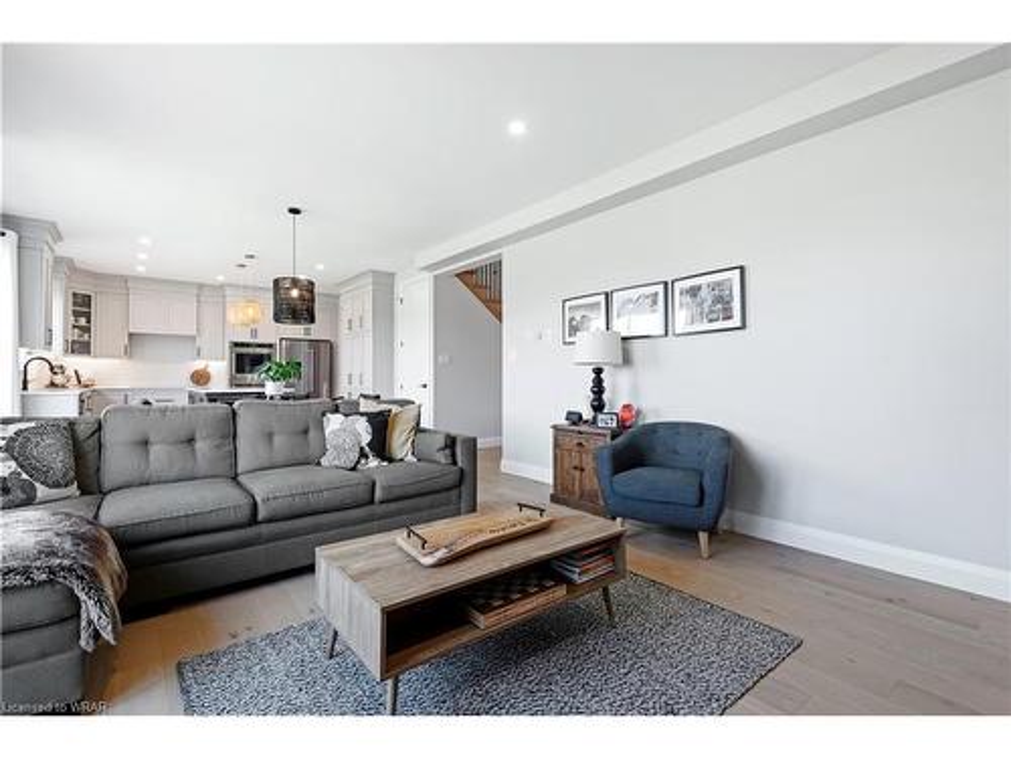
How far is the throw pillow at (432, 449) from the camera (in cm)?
317.0
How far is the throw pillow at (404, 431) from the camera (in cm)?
326.2
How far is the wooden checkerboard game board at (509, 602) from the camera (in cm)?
172.4
